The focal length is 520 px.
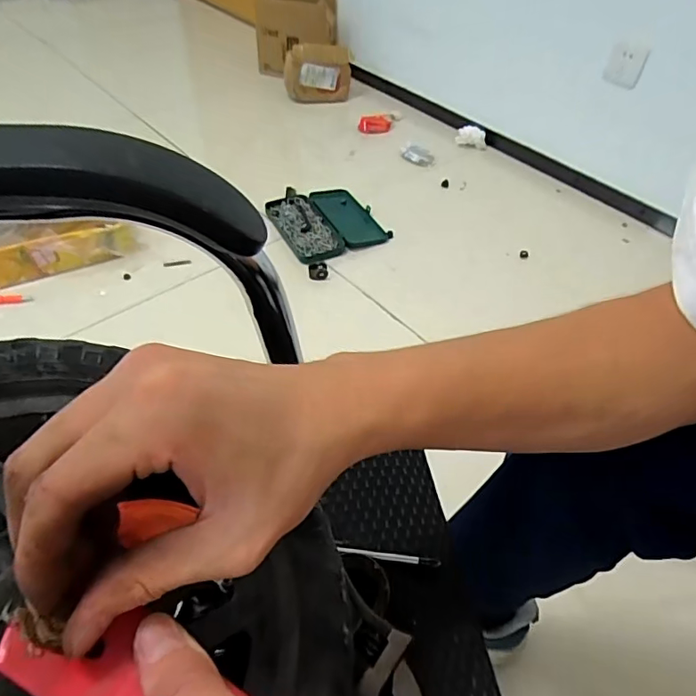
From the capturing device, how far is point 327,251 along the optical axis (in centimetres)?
122.8

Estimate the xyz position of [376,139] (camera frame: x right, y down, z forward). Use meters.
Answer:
(0.097, -0.697, 1.725)

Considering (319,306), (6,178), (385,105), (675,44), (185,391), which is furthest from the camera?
(385,105)

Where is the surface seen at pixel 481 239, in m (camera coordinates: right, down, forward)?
(0.347, -0.282, 1.341)

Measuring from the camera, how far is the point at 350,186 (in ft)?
4.618

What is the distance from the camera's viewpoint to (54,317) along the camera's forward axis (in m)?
1.129

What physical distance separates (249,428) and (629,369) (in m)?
0.190

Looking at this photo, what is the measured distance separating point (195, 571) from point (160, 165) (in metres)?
0.198

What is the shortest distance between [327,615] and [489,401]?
0.433 ft

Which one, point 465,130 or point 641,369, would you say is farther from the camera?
point 465,130

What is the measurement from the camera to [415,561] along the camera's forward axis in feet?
1.054

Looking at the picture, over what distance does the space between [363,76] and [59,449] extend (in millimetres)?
1942

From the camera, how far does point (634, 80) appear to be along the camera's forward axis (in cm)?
131.8

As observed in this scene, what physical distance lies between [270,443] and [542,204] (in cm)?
145.4

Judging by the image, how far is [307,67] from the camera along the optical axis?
1.665 metres

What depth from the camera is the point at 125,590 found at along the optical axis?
0.562 feet

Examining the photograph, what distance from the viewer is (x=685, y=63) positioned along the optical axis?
130.9 centimetres

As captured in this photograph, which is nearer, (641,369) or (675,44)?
(641,369)

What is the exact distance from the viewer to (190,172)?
0.925ft

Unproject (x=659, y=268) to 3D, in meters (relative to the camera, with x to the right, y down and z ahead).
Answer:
(0.769, -0.198, 1.275)

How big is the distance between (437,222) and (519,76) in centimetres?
49.5

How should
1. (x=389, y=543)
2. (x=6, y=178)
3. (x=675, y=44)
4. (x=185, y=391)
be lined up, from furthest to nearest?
(x=675, y=44) → (x=389, y=543) → (x=6, y=178) → (x=185, y=391)

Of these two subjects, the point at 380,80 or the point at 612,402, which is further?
the point at 380,80
